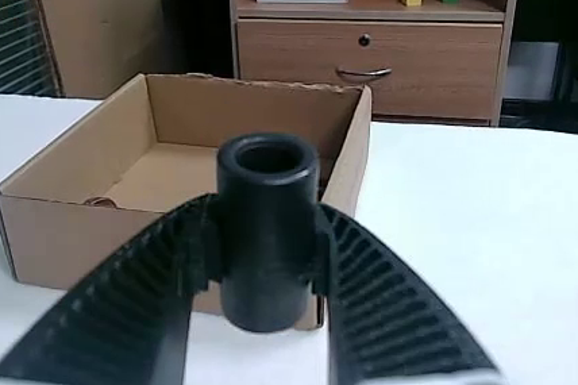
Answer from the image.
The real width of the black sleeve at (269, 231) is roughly 2.0cm.
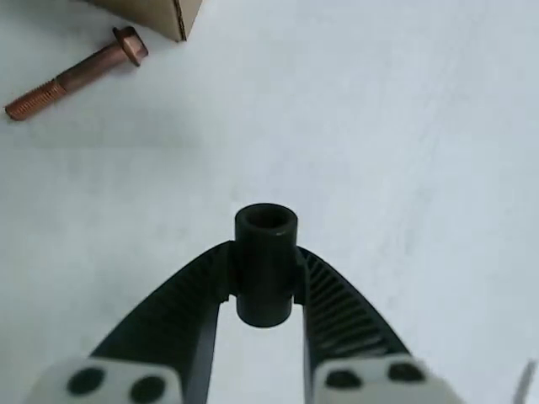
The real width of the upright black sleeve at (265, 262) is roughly 2.2cm.
